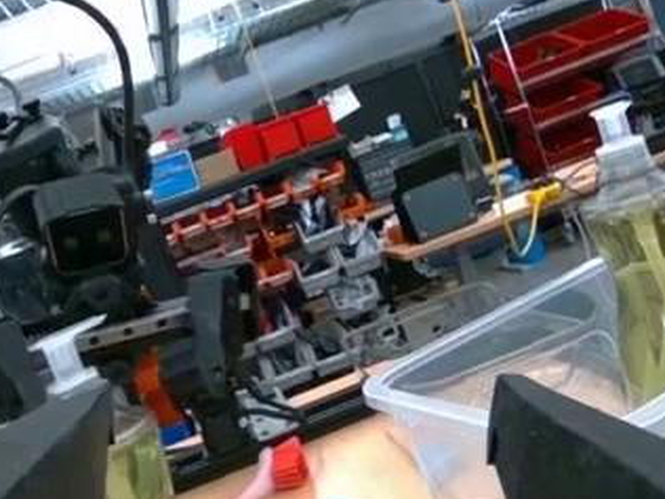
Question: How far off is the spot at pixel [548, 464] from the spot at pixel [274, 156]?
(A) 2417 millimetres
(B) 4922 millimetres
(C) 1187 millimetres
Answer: (A) 2417 millimetres

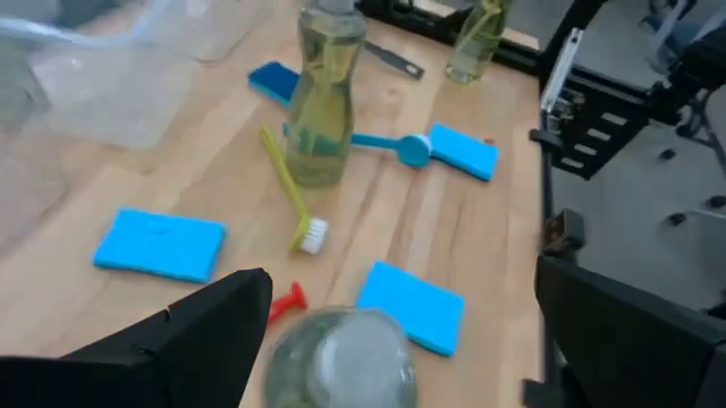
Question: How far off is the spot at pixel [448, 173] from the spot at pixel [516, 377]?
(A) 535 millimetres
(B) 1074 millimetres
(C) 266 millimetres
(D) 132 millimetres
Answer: (C) 266 millimetres

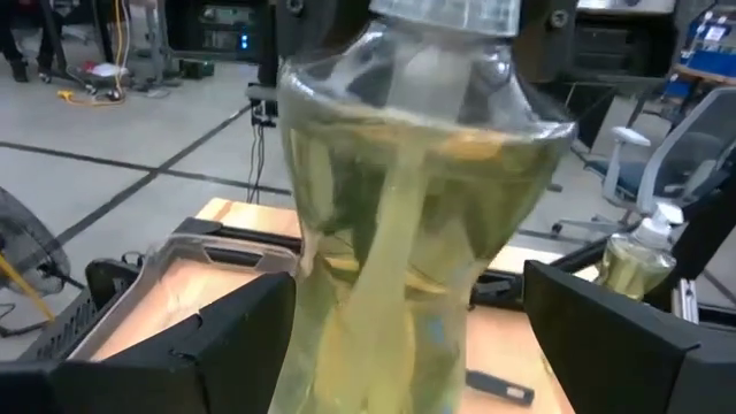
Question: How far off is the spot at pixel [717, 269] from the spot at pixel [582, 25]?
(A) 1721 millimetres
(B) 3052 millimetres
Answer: (B) 3052 millimetres

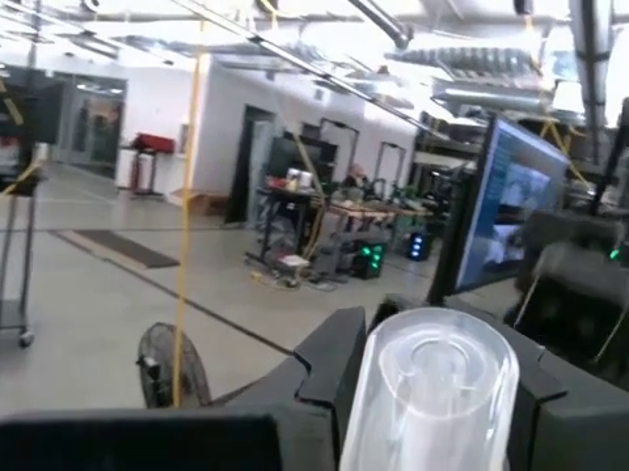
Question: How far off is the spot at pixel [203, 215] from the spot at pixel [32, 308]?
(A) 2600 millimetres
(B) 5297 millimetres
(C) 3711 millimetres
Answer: (C) 3711 millimetres

